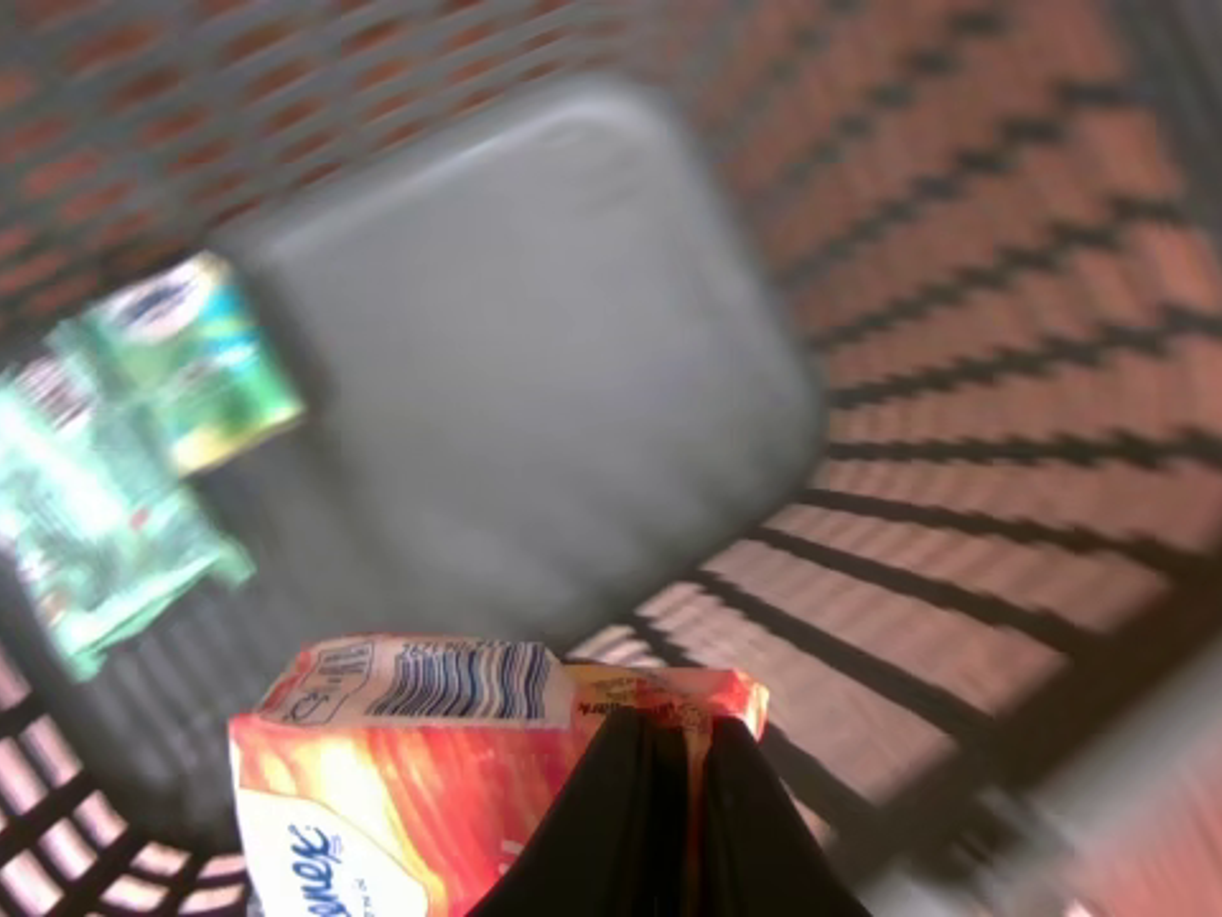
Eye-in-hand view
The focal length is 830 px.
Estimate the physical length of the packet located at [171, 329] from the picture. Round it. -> ~7 centimeters
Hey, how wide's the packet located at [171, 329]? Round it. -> ~5 centimeters
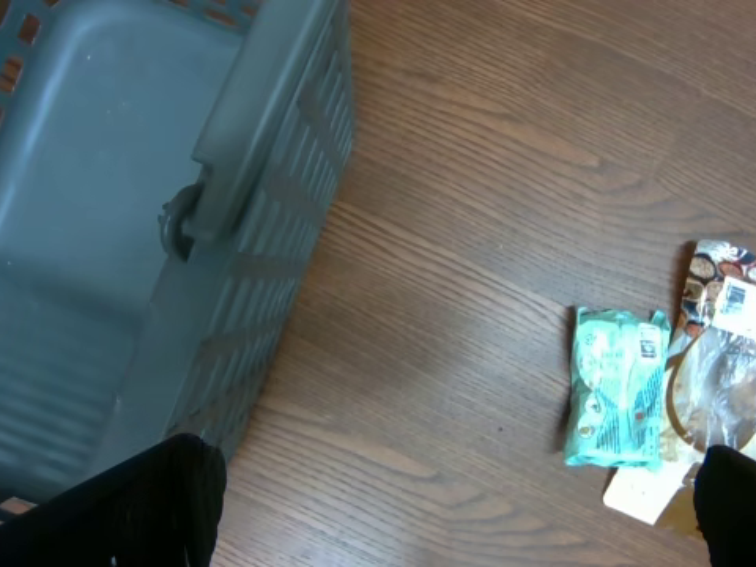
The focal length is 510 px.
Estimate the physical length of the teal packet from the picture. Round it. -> ~12 centimeters
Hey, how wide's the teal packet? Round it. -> ~7 centimeters
